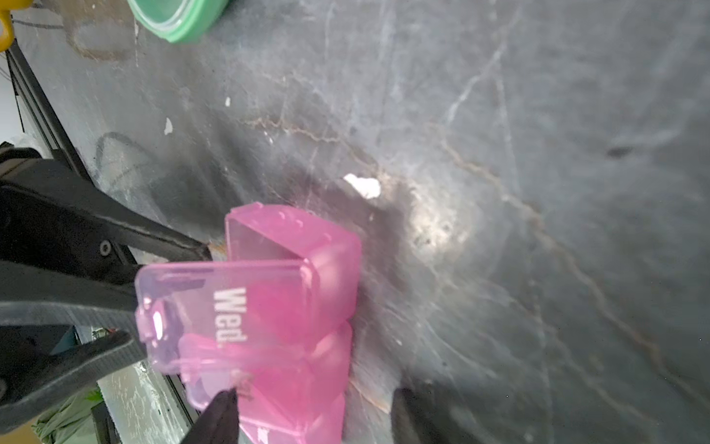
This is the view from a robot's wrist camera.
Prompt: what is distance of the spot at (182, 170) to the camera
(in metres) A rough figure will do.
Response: 0.15

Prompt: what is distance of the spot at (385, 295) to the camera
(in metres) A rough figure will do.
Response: 0.09

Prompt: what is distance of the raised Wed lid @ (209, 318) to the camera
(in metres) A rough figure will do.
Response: 0.08

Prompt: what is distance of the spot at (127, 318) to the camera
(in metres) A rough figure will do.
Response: 0.09

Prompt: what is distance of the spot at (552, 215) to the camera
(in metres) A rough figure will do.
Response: 0.06

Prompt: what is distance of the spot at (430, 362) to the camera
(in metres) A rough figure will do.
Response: 0.09

